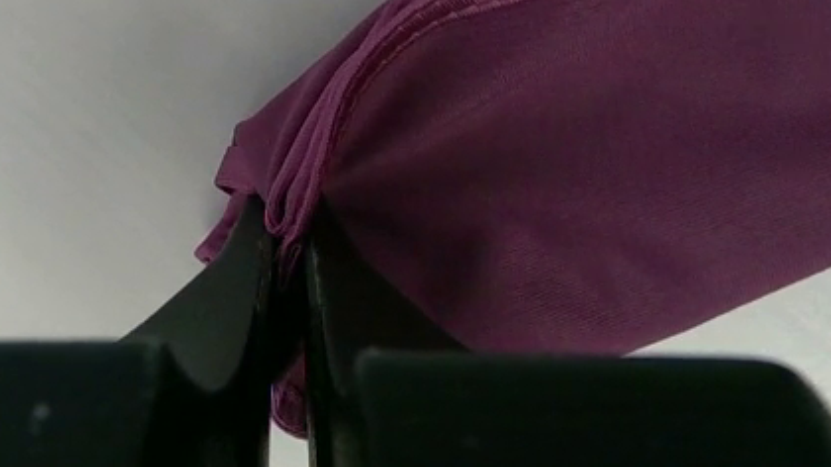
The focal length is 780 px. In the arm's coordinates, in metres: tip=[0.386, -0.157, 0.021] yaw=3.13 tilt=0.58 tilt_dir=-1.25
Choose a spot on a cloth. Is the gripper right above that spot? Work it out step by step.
Cloth: at (651, 109)
Going straight down, the gripper lands at: (295, 196)
Offset right in the image ~ 0.063 m
Offset up in the image ~ 0.024 m
Image right, in the arm's axes = (cos(yaw), sin(yaw)) = (cos(3.13), sin(3.13)) = (-1.000, 0.012)
Image up, in the arm's axes = (-sin(yaw), cos(yaw)) = (-0.012, -1.000)
Move = offset right * image right + offset up * image up = 0.063 * (-1.000, 0.012) + 0.024 * (-0.012, -1.000) = (-0.063, -0.023) m
Target = tip + move = (0.386, -0.157) + (-0.063, -0.023) = (0.323, -0.180) m
Length of the move = sqrt((-0.063)**2 + (-0.023)**2) = 0.067 m
Lined up (within 0.02 m)? 0.067 >= 0.02, so no
